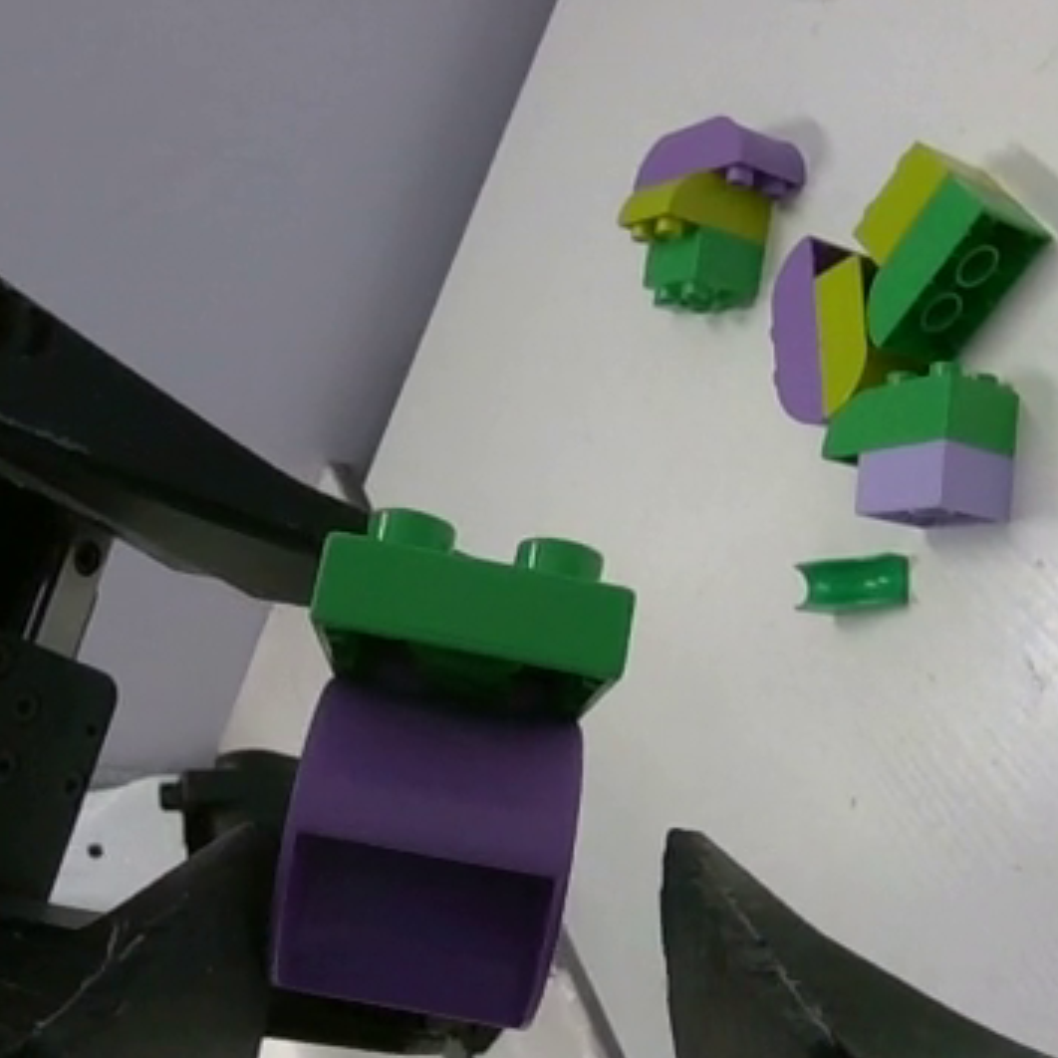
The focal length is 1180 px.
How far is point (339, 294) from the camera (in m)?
0.696
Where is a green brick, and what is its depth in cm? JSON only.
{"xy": [524, 635], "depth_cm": 11.6}
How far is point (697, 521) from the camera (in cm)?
46.6
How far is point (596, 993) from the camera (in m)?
0.508
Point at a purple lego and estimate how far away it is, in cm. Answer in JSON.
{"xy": [431, 814], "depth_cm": 12.8}
